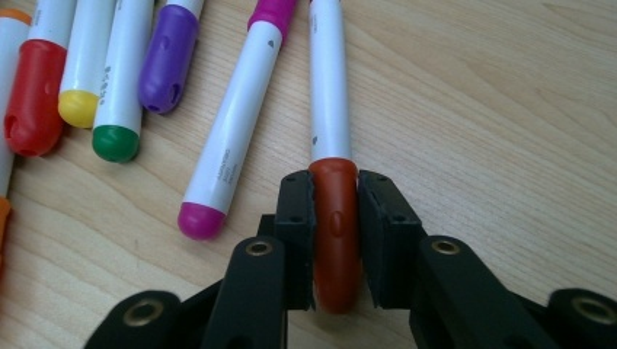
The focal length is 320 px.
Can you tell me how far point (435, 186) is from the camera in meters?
0.118

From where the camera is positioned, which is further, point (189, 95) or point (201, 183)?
point (189, 95)

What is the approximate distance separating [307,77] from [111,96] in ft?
0.251

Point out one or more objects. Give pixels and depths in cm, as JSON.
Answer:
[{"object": "red marker", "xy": [331, 109], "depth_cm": 10.4}]

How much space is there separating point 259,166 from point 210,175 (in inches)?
0.84

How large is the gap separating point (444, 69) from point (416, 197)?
0.063 meters

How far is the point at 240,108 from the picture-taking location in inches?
4.55

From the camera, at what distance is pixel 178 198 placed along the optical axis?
11.5cm

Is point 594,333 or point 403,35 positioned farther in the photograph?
point 403,35

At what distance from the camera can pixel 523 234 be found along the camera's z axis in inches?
4.37

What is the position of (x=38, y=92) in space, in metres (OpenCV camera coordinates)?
(-0.099, -0.031, 0.115)

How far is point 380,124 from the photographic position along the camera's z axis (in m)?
0.128

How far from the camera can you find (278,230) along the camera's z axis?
2.76 inches

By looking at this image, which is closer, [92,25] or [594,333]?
[594,333]

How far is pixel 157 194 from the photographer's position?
116mm

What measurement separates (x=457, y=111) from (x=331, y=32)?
0.061m

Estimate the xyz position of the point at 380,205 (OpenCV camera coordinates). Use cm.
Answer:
(1.8, 0.7, 7.6)

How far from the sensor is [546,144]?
0.408 ft
